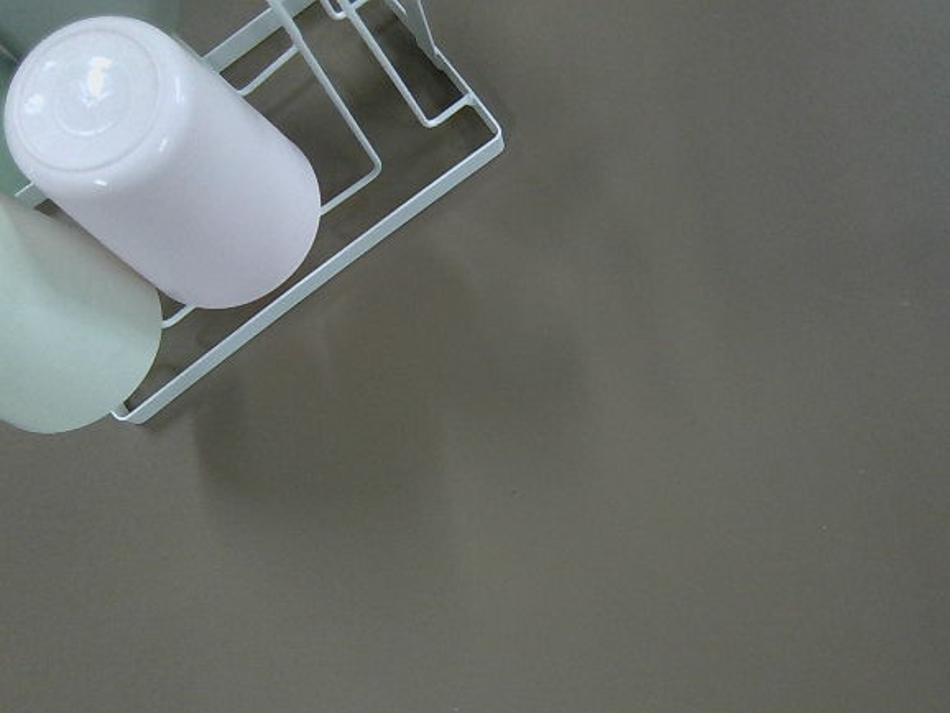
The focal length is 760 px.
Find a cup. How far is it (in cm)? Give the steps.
Position in the image: (125, 128)
Endpoints: (95, 236), (229, 87)
Span in pixels = √((229 - 95)² + (236 - 87)²) = 200 px
Actual span ≈ 6.1 cm
Distance = focal length × actual span / span in pixels = 760 × 6.1 / 200 = 23.2 cm
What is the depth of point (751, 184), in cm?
36.6
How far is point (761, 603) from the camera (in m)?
0.337
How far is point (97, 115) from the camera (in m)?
0.211
